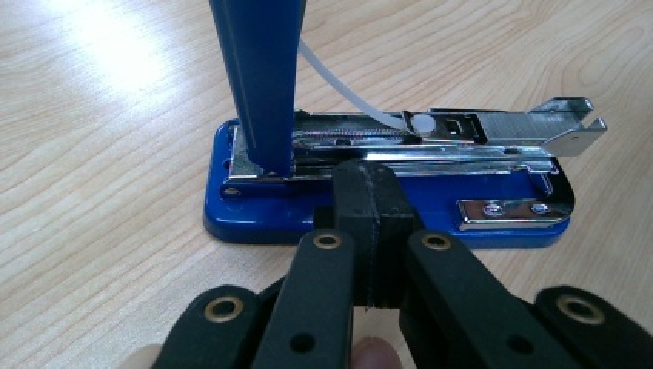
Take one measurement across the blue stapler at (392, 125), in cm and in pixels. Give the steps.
True span ≈ 12.8 cm
Endpoints: (231, 120), (603, 132)
Span in pixels = √((603 - 231)² + (132 - 120)²) = 372 px
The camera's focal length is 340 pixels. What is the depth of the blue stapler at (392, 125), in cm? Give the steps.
Depth = focal length × true span / span in pixels = 340 × 12.8 / 372 = 11.7 cm
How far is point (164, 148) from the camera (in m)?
0.133
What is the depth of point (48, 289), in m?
0.099
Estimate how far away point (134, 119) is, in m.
0.140
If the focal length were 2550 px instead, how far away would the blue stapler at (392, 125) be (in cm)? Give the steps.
Depth = focal length × true span / span in pixels = 2550 × 12.8 / 372 = 87.7 cm
